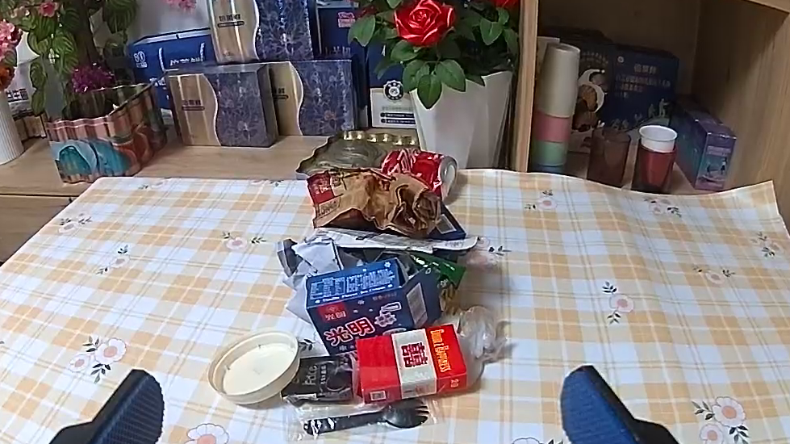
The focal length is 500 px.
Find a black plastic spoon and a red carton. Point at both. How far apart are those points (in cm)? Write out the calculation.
Black plastic spoon: at (364, 418), depth: about 40.3 cm
Red carton: at (414, 366), depth: about 40.5 cm
Difference across the image: about 6.2 cm
Depth difference = 40.5 - 40.3 = 0.2 cm
Distance = sqrt(difference across the image^2 + depth difference^2) = sqrt(6.2^2 + 0.2^2) = 6.2 cm
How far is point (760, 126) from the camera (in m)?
0.609
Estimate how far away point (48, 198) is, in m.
0.950
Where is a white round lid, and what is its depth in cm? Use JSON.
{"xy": [257, 367], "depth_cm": 45.4}
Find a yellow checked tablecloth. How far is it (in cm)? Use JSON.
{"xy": [646, 333], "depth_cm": 45.6}
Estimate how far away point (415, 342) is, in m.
0.425
